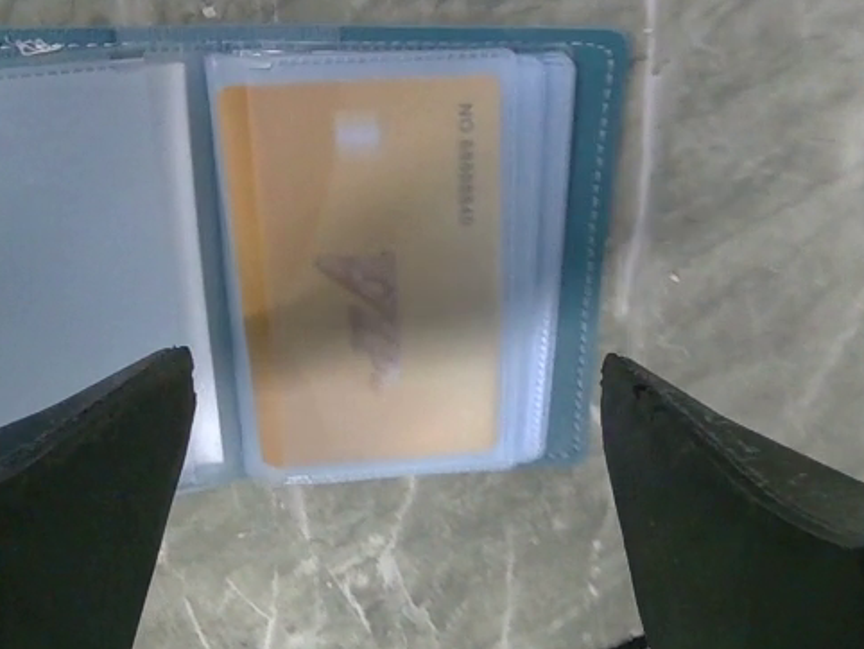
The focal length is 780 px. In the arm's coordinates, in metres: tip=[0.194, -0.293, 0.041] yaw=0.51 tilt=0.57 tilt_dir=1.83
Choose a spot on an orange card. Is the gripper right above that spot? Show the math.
Orange card: pixel (377, 273)
Going straight down, the gripper lands at: (385, 331)
Error right in the image ≈ -0.002 m
Error up in the image ≈ 0.014 m
Image right, in the arm's axes = (cos(yaw), sin(yaw)) = (cos(0.51), sin(0.51)) = (0.873, 0.488)
Image up, in the arm's axes = (-sin(yaw), cos(yaw)) = (-0.488, 0.873)
Move = error right · image right + error up · image up = -0.002 · (0.873, 0.488) + 0.014 · (-0.488, 0.873) = (-0.009, 0.011) m
Target = tip + move = (0.194, -0.293) + (-0.009, 0.011) = (0.185, -0.282) m
Length of the move = √((-0.009)² + 0.011²) = 0.014 m
Lined up (within 0.02 m)? 0.014 < 0.02, so yes
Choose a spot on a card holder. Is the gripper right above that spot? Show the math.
Card holder: pixel (189, 237)
Going straight down, the gripper lands at: (385, 331)
Error right in the image ≈ -0.039 m
Error up in the image ≈ 0.022 m
Image right, in the arm's axes = (cos(yaw), sin(yaw)) = (cos(0.51), sin(0.51)) = (0.873, 0.488)
Image up, in the arm's axes = (-sin(yaw), cos(yaw)) = (-0.488, 0.873)
Move = error right · image right + error up · image up = -0.039 · (0.873, 0.488) + 0.022 · (-0.488, 0.873) = (-0.045, 0.000) m
Target = tip + move = (0.194, -0.293) + (-0.045, 0.000) = (0.149, -0.293) m
Length of the move = √((-0.045)² + 0.000²) = 0.045 m
Lined up (within 0.02 m)? 0.045 ≥ 0.02, so no
